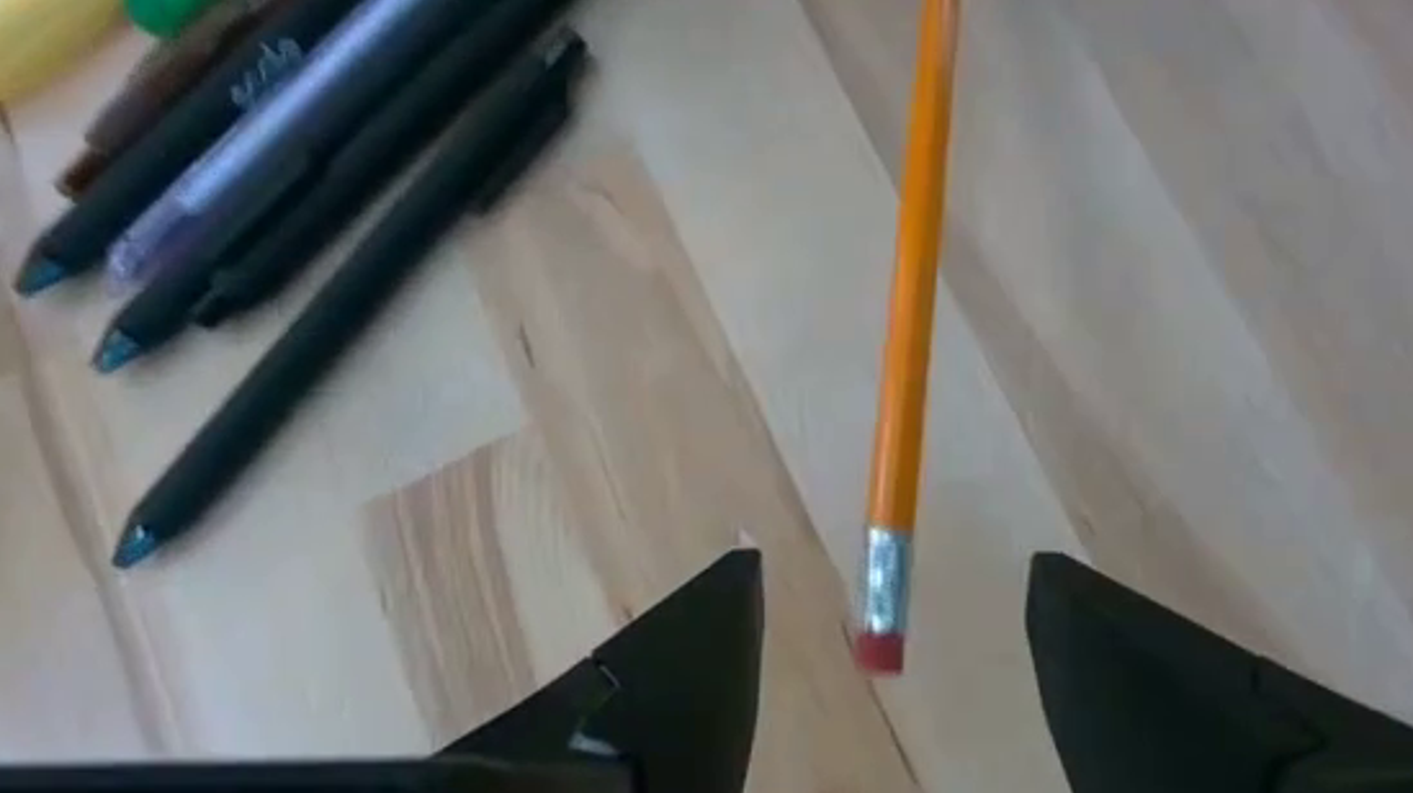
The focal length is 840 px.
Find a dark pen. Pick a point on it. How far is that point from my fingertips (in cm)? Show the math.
Where the fingertips would meet: pixel (897, 587), depth ≈ 11.0 cm
Dark pen: pixel (518, 114), depth ≈ 17.3 cm
Ahead = object depth − fingertip depth = 17.3 − 11.0 = 6.3 cm
Right of the fingertips ≈ -7.3 cm
Down from the fingertips ≈ -8.7 cm
Straight-line distance = √(ahead² + right² + down²) = √(6.3² + (-7.3)² + (-8.7)²) = 13.0 cm
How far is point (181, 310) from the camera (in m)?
0.178
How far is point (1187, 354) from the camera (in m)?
0.159
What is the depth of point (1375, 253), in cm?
15.8
